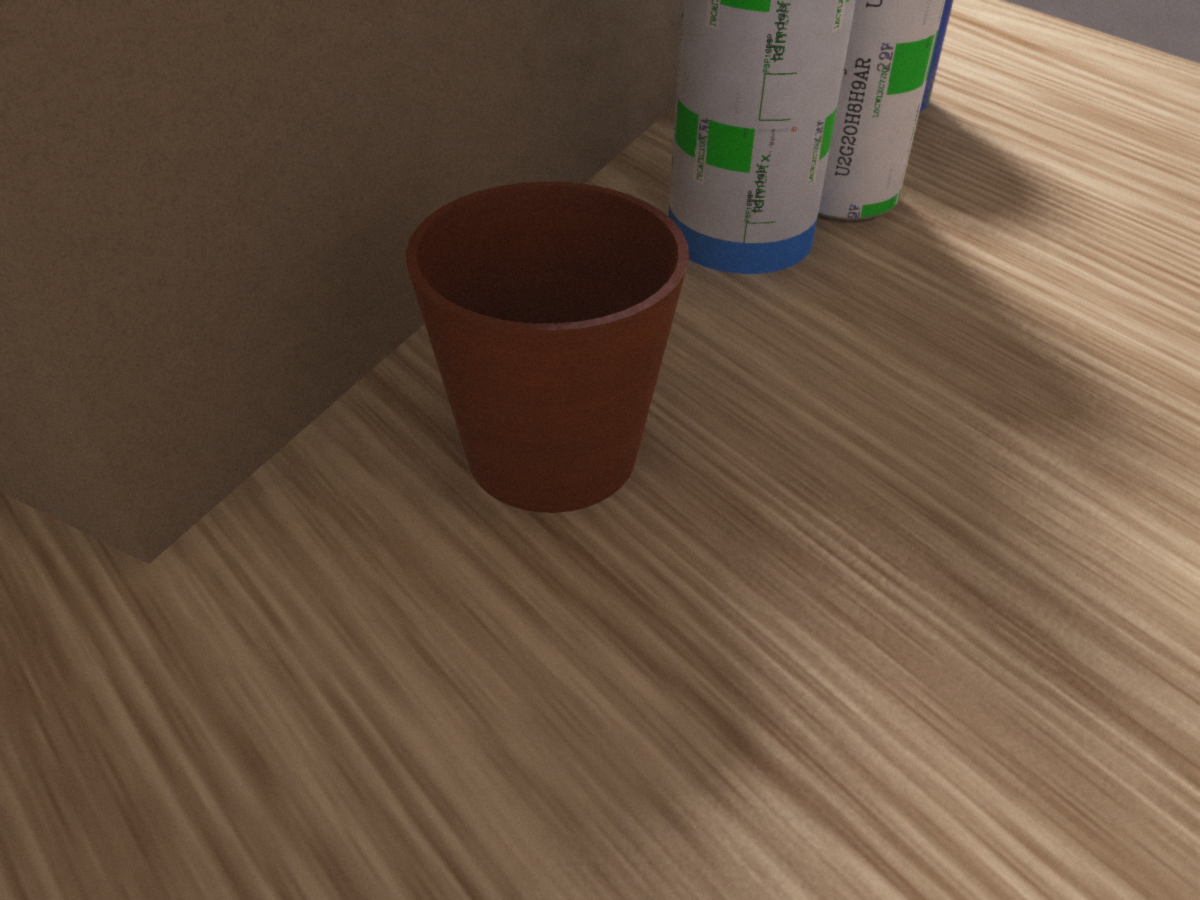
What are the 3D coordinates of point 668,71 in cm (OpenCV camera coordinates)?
(3.6, -19.8, 53.8)

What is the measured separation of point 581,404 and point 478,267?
0.068 m

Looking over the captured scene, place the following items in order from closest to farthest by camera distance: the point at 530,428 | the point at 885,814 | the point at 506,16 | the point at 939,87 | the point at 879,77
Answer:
the point at 885,814 → the point at 530,428 → the point at 506,16 → the point at 879,77 → the point at 939,87

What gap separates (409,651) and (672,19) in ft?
1.218

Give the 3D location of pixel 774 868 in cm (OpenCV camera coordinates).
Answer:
(4.1, 9.9, 24.3)

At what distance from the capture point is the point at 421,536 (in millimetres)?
320

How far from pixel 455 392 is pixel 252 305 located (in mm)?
69

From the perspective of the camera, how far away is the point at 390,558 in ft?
1.028

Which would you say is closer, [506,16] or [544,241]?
[544,241]

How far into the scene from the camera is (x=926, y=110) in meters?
0.561

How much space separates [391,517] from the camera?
0.326 meters

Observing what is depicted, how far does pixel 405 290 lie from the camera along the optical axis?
385mm

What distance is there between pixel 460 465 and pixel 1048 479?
0.197 m

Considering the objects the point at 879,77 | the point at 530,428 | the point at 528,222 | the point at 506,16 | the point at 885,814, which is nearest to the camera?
the point at 885,814

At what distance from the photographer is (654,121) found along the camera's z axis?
1.783 ft

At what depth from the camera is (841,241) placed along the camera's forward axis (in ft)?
1.499

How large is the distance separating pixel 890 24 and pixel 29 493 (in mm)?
354

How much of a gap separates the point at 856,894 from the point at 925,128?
1.394ft

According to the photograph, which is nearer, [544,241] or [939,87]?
[544,241]

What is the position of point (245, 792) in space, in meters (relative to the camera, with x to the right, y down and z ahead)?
(-0.088, 0.085, 0.255)

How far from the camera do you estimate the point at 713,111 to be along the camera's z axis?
395 millimetres

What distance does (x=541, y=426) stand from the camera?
0.972 feet

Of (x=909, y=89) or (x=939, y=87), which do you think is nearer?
(x=909, y=89)
